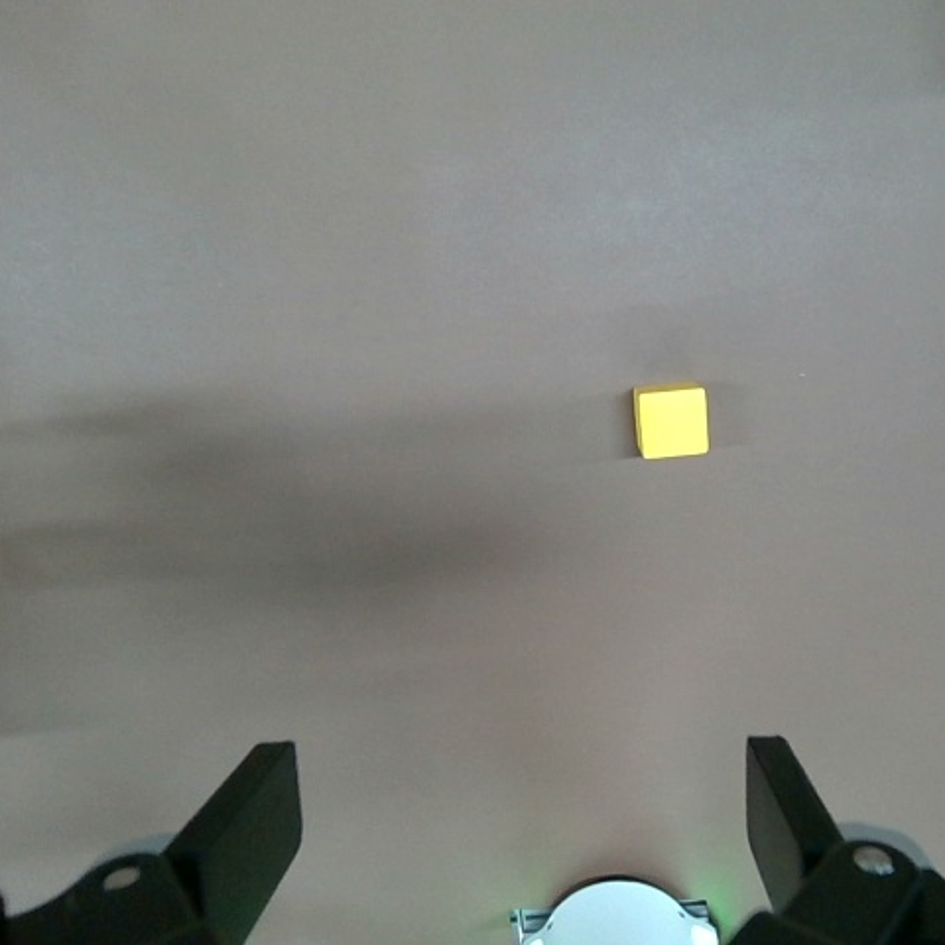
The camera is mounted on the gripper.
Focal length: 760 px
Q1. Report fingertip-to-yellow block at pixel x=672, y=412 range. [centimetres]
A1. Distance is 42 cm.

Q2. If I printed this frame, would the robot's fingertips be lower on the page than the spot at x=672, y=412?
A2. Yes.

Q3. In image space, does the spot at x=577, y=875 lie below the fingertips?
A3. Yes.

